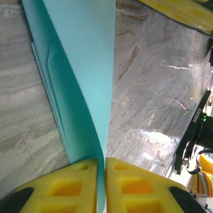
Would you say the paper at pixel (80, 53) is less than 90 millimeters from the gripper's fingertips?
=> Yes.
